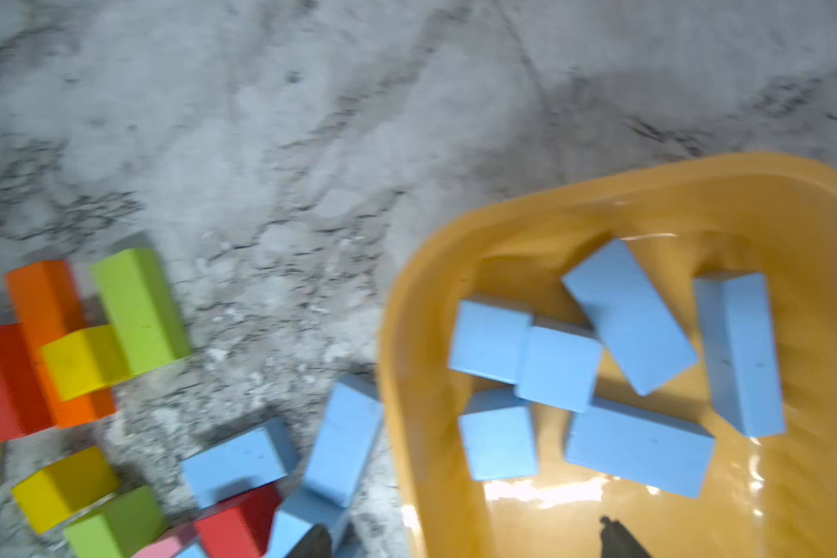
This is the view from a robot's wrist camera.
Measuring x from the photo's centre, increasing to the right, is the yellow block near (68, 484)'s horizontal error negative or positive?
negative
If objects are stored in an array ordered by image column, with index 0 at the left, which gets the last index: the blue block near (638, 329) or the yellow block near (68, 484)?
the blue block
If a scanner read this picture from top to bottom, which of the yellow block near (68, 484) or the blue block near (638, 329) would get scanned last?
the yellow block
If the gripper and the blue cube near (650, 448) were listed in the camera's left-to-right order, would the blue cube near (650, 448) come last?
yes
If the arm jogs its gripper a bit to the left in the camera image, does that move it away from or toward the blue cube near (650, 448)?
away from
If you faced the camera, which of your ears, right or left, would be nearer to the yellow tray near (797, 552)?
left
